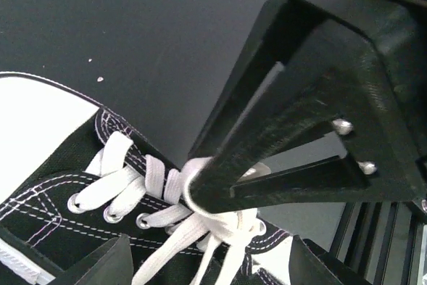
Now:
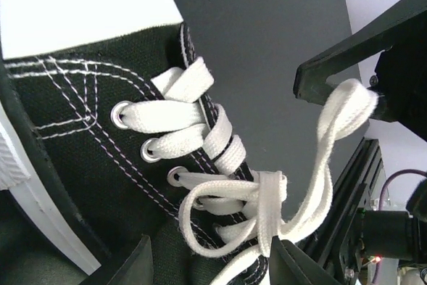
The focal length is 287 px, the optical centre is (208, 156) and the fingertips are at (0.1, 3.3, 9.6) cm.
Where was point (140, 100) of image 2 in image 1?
[83, 188]
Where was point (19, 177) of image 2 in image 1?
[34, 274]
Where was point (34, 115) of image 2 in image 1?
[21, 235]
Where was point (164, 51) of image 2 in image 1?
[89, 143]
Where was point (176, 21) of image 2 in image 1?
[89, 116]
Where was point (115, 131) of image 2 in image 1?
[78, 217]
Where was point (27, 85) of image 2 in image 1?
[7, 221]
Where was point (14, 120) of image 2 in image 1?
[12, 244]
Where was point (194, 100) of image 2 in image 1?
[123, 165]
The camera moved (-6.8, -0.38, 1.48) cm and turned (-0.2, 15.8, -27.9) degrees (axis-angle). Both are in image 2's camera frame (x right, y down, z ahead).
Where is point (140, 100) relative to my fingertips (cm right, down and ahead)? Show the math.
Match in image 1: (83, 188)
Lens distortion: small
Without the rotation = (83, 188) rotated by (0.2, -15.8, 27.9) degrees = (-24, 98)
Disparity in x = -24 − 140 = -164 px
Pixels from centre = -24 − 208 = -232 px
Depth = (focal length × move right − pixels from centre × move ahead) / disparity = (287 × (-6.8) − (-232) × 1.48) / (-164) = (-1951.6 − (-343.36)) / (-164) = -1608.24 / (-164) = 9.8 cm
Right of the camera = (x − centre x) × depth / focal length = (140 − 208) × 9.8 / 287 = -2.3 cm
Down from the camera = (y − centre y) × depth / focal length = (100 − 156) × 9.8 / 287 = -1.9 cm
From the fingertips = (right, down, depth) − fingertips = (-2.3, -1.9, 9.8) − (0.1, 3.3, 9.6) = (-2.4, -5.2, 0.2) cm
Would closing now pinch that exact spot? no
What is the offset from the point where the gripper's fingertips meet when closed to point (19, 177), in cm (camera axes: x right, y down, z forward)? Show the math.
Match in image 1: (34, 274)
Lens distortion: small
Without the rotation = (34, 274) rotated by (0.2, -15.8, 27.9) degrees = (-148, 162)
Disparity in x = -148 − 19 = -167 px
Pixels from centre = -148 − 208 = -356 px
Depth = (focal length × move right − pixels from centre × move ahead) / disparity = (287 × (-6.8) − (-356) × 1.48) / (-167) = (-1951.6 − (-526.88)) / (-167) = -1424.72 / (-167) = 8.5 cm
Right of the camera = (x − centre x) × depth / focal length = (19 − 208) × 8.5 / 287 = -5.6 cm
Down from the camera = (y − centre y) × depth / focal length = (177 − 156) × 8.5 / 287 = 0.6 cm
From the fingertips = (right, down, depth) − fingertips = (-5.6, 0.6, 8.5) − (0.1, 3.3, 9.6) = (-5.7, -2.7, -1.1) cm
Would closing now pinch that exact spot? no
